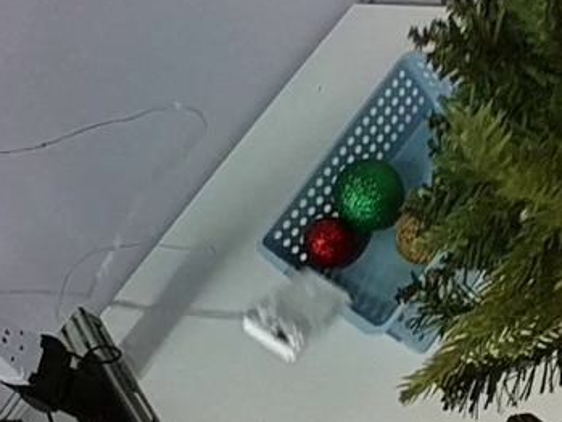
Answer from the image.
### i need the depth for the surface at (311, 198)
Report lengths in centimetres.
61.3 cm.

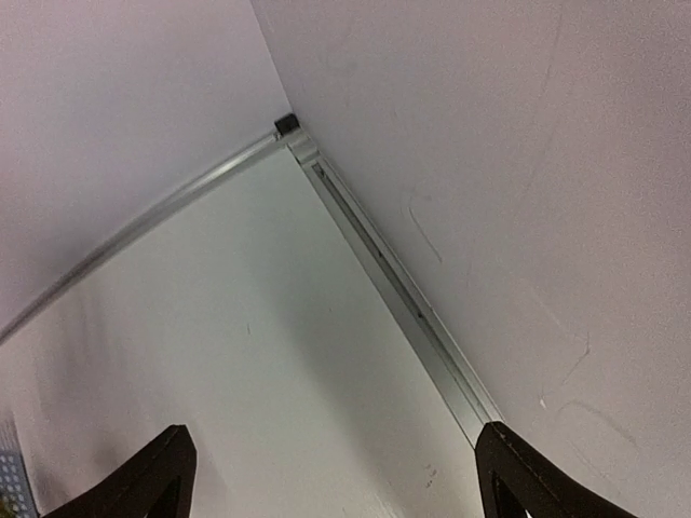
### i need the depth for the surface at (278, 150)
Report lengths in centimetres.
48.5 cm.

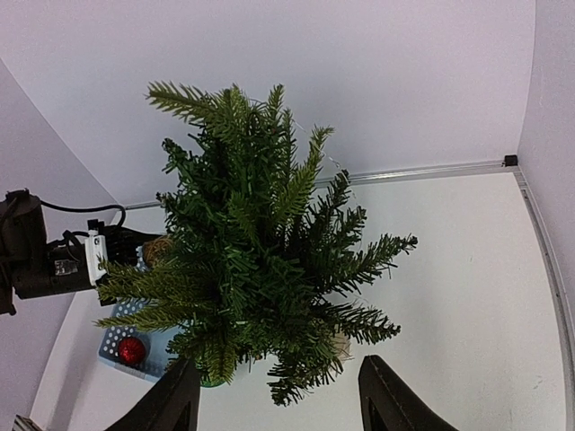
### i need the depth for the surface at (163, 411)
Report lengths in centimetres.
6.3 cm.

